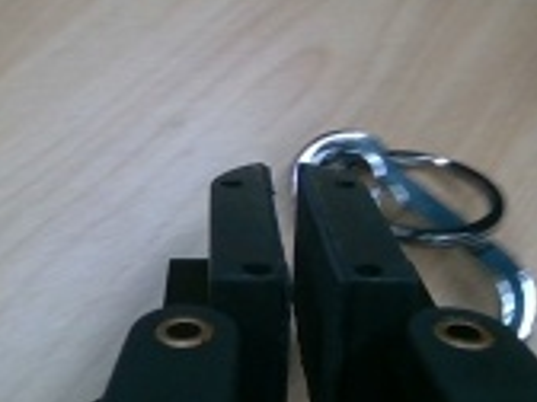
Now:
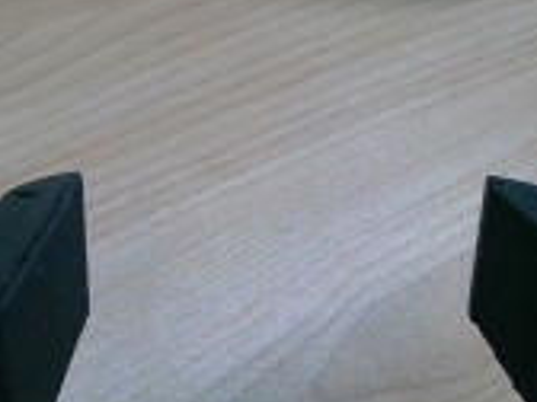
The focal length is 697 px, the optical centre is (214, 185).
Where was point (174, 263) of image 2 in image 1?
out of view
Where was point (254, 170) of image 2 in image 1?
out of view
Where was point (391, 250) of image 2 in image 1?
out of view
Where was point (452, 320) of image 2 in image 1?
out of view
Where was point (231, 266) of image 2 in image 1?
out of view
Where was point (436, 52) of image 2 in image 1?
out of view
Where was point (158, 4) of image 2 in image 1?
out of view
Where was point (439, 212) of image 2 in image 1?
out of view
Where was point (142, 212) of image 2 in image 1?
out of view
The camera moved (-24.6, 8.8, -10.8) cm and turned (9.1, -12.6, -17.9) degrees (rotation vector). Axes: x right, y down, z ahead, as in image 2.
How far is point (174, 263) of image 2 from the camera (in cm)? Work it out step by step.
In image 1: out of view, so can't triangulate
Depth by eye ≈ 15.1 cm
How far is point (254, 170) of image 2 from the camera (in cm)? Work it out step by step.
In image 1: out of view, so can't triangulate
Depth by eye ≈ 17.0 cm
